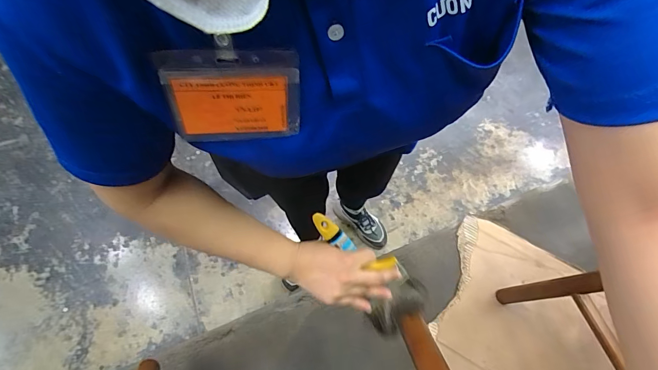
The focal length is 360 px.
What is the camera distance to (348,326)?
0.917 meters

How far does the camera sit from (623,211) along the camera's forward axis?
227 millimetres

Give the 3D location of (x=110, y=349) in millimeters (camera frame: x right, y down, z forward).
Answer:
(-746, 562, 1215)

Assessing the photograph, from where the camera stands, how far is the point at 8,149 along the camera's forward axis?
1440mm

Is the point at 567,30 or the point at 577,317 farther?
the point at 577,317

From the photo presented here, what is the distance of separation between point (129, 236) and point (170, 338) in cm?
42.3

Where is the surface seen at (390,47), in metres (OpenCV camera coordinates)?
(0.046, -0.102, 0.264)

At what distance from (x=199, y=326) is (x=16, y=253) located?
73.2 cm

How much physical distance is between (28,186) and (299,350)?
1288 millimetres

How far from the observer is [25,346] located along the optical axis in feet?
3.922

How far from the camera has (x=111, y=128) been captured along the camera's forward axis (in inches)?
13.80

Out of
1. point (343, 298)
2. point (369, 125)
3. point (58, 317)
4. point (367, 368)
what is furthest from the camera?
point (58, 317)

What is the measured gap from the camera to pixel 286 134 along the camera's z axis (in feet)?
1.044

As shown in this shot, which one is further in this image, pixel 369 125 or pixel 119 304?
pixel 119 304

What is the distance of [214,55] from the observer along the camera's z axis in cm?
25.0

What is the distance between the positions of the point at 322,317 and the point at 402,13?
826 mm

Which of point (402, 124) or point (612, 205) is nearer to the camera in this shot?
point (612, 205)

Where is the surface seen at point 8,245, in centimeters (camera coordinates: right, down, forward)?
(-118.1, 22.2, 130.8)

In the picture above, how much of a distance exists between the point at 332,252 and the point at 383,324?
15.3 centimetres

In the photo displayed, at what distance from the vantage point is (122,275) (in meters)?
1.315

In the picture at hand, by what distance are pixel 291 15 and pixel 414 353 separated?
17.79 inches

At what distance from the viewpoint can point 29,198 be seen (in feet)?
4.533

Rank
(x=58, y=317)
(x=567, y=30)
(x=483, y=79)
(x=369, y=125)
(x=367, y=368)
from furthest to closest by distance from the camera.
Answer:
(x=58, y=317), (x=367, y=368), (x=369, y=125), (x=483, y=79), (x=567, y=30)
